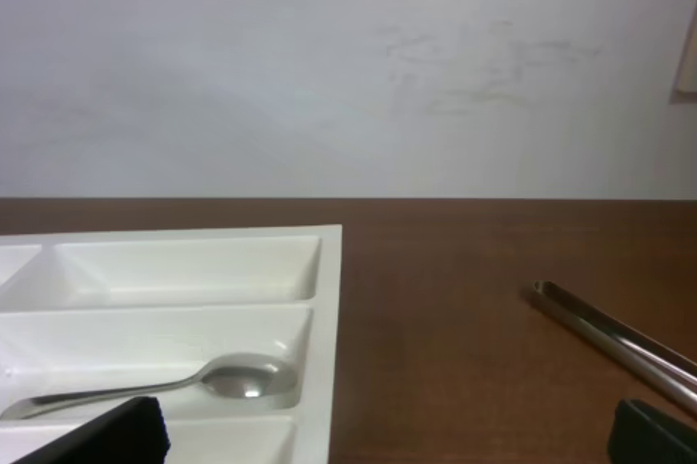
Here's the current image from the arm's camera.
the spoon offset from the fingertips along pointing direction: 19 cm
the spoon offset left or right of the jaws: left 10 cm
